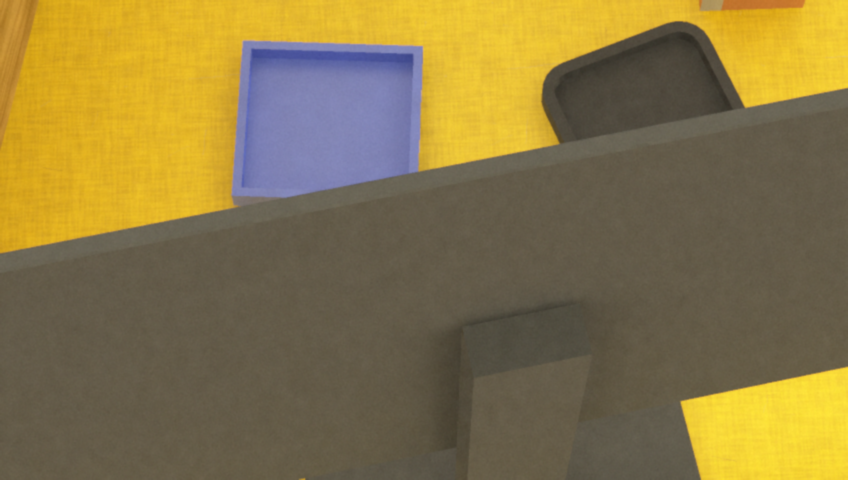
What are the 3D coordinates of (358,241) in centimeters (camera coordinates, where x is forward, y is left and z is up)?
(90.6, 2.6, -0.1)

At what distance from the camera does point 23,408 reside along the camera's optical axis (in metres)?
1.008

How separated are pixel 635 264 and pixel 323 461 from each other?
0.846 feet

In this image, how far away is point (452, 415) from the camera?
1158 millimetres

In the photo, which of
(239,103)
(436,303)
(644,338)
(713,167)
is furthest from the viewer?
(239,103)

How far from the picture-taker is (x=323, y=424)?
112.6cm

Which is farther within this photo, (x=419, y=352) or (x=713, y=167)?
(x=419, y=352)

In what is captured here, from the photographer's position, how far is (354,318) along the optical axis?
990mm

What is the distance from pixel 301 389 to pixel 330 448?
10.7cm

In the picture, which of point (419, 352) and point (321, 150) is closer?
point (419, 352)

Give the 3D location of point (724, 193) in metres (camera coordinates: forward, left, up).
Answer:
(0.943, -0.126, 0.019)

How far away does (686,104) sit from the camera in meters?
1.372

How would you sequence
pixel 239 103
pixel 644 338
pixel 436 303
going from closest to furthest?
pixel 436 303, pixel 644 338, pixel 239 103

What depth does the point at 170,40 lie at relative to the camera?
139.1cm

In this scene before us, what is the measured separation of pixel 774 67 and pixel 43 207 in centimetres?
45.2

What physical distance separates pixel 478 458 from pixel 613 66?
33.3 cm

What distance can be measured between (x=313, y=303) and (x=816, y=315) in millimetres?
297

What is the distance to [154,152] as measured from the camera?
136.4 cm

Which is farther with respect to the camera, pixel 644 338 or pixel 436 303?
pixel 644 338

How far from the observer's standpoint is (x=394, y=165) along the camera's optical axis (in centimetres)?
135.7

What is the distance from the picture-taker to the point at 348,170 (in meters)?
1.356

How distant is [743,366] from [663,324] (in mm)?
112

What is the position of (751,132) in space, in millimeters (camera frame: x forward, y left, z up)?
(887, -129, 42)
